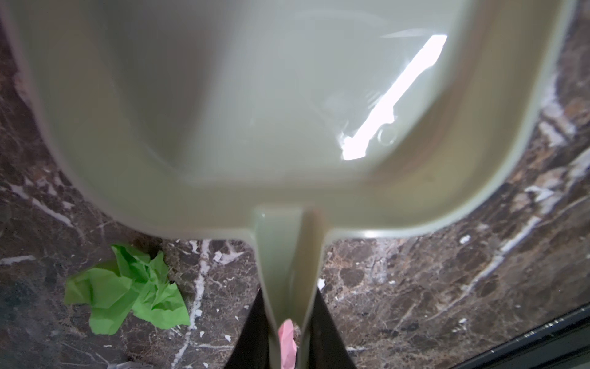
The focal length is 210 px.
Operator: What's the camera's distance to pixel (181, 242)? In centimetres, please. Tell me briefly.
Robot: The camera is separated from pixel (181, 242) by 13.7 centimetres.
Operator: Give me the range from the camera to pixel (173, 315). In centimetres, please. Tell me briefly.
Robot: The camera sees pixel (173, 315) at a depth of 15.0 centimetres.
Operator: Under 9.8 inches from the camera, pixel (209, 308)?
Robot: Yes.
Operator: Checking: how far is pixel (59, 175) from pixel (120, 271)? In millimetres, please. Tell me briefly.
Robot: The segment joining pixel (59, 175) and pixel (120, 271) has a length of 64 millimetres.
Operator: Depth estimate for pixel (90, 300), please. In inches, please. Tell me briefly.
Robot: The distance from the camera to pixel (90, 300) is 4.6 inches.
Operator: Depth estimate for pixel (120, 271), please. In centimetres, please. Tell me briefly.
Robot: Relative to the camera, pixel (120, 271) sits at a depth of 11.9 centimetres.
